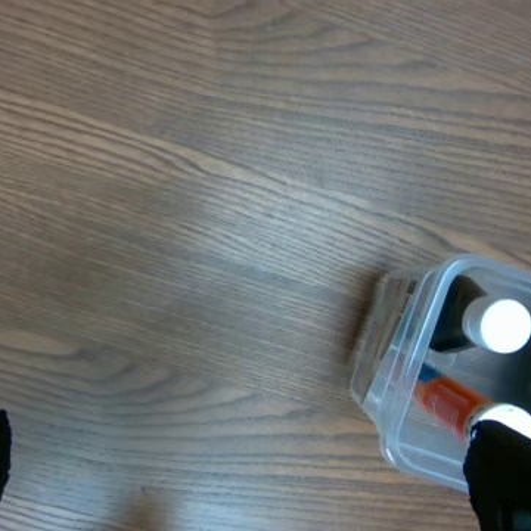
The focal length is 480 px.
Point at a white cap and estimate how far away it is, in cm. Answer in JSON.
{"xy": [497, 322], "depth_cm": 25.8}
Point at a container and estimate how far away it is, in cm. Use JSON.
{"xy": [511, 376], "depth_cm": 38.2}
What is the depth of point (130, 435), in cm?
35.5
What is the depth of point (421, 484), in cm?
38.1
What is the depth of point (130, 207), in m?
0.348
